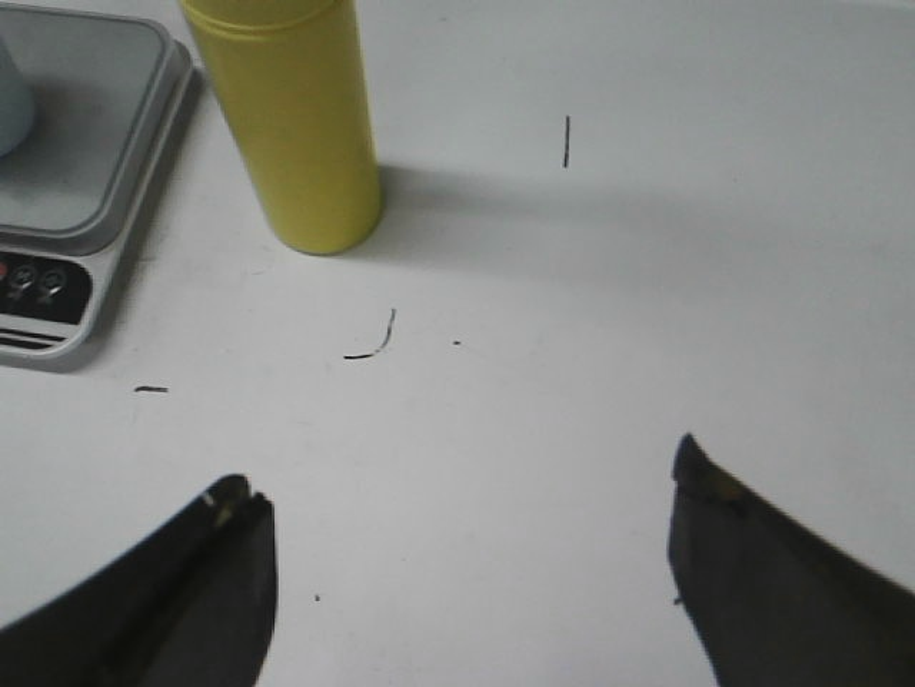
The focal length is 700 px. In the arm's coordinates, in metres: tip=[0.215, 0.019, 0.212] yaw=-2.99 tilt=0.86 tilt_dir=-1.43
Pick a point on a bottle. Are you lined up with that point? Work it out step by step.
Bottle: at (293, 120)
Spot straight below the gripper: (470, 637)
Offset right in the picture ≈ -0.066 m
Offset up in the picture ≈ 0.179 m
Picture right, in the arm's axes = (cos(yaw), sin(yaw)) = (cos(-2.99), sin(-2.99)) = (-0.989, -0.151)
Picture up, in the arm's axes = (-sin(yaw), cos(yaw)) = (0.151, -0.989)
Move = offset right · picture right + offset up · picture up = -0.066 · (-0.989, -0.151) + 0.179 · (0.151, -0.989) = (0.092, -0.167) m
New position = tip + move = (0.215, 0.019) + (0.092, -0.167) = (0.307, -0.148) m
Distance to move = √(0.092² + (-0.167)²) = 0.191 m
Lined up (within 0.02 m)? 0.191 ≥ 0.02, so no
